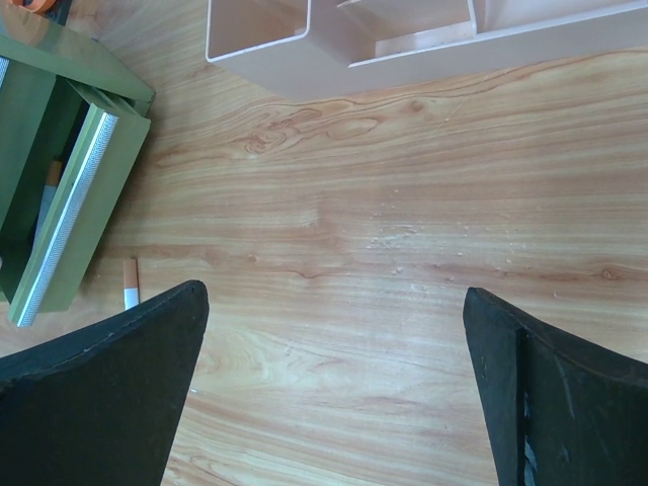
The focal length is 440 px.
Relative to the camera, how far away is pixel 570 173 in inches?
9.46

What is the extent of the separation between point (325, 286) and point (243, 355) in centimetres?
10.4

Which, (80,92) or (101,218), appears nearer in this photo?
(80,92)

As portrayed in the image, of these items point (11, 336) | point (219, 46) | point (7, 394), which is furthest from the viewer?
point (11, 336)

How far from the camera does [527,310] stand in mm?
250

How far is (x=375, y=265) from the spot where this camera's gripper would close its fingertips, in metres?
0.16

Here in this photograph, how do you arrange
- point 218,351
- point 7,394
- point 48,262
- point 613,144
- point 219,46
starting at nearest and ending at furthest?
point 7,394 → point 613,144 → point 219,46 → point 218,351 → point 48,262

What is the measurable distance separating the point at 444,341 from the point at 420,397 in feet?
0.14

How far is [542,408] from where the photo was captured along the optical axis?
84 millimetres

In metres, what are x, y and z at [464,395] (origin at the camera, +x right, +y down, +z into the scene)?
(0.089, 0.096, 0.269)

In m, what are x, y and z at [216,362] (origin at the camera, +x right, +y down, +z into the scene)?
(-0.096, 0.107, 0.395)

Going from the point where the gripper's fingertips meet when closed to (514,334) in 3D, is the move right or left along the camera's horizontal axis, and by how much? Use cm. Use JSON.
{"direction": "right", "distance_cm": 4.1}

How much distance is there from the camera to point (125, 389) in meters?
0.10

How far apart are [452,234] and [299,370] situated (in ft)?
0.53

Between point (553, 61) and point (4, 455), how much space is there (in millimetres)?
293

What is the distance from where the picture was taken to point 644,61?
0.728 ft

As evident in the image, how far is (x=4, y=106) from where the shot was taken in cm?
38.8

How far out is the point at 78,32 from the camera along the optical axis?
0.53 m

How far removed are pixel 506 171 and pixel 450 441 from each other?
0.17 meters

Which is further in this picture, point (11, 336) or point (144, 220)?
point (11, 336)

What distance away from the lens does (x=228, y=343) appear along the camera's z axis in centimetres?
38.8

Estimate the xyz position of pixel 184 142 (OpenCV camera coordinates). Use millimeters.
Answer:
(-136, -99, 434)

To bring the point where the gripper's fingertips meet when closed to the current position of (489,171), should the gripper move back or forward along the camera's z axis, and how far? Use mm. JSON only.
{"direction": "forward", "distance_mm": 117}

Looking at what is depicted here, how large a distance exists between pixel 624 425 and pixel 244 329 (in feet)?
1.12

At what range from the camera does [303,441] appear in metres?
0.34

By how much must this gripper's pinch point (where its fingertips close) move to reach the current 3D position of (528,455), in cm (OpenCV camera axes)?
(4.1, 2.9, -5.8)

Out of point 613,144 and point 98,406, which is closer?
point 98,406
